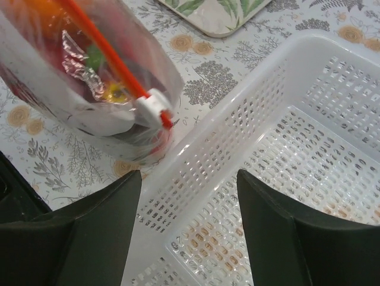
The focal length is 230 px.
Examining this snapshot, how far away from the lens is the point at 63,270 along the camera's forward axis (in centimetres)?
6.3

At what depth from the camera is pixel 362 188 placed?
302 mm

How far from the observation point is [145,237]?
265 millimetres

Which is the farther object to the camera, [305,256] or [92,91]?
[92,91]

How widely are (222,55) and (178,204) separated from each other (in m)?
0.262

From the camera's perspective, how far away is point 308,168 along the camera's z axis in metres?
0.316

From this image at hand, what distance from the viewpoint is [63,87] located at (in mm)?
144

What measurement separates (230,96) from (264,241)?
0.576 feet

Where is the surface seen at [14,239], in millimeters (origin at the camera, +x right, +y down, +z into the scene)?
(-35, 19, 46)

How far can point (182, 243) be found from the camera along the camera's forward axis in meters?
0.295

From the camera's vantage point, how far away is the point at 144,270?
28.7 centimetres

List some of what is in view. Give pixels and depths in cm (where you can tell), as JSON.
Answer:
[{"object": "white slider", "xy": [155, 107]}, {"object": "bag", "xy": [71, 83], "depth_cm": 14.3}]

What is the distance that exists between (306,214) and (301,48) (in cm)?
25.5

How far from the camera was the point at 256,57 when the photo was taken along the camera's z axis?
1.274 feet

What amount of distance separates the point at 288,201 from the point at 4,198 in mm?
400

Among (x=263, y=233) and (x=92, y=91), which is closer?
(x=263, y=233)

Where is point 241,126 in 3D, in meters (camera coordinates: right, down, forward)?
(0.061, -0.023, 0.280)

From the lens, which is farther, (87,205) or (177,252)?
(177,252)
